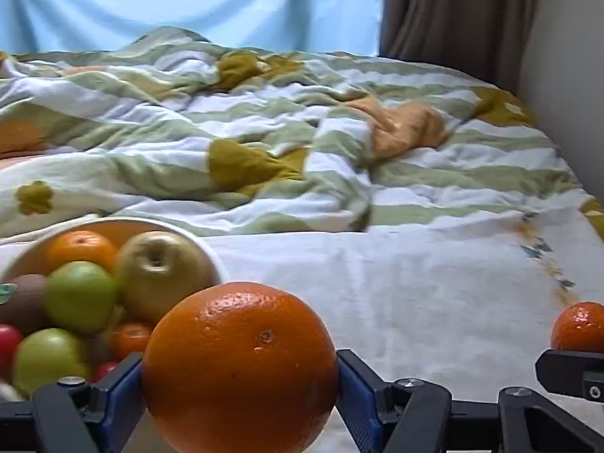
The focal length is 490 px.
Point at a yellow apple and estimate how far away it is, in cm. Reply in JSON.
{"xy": [163, 274], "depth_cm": 33.6}
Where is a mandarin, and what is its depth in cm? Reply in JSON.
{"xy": [589, 327], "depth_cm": 17.2}
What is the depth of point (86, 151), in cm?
90.6
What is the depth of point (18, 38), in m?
1.42
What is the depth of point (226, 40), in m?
1.47
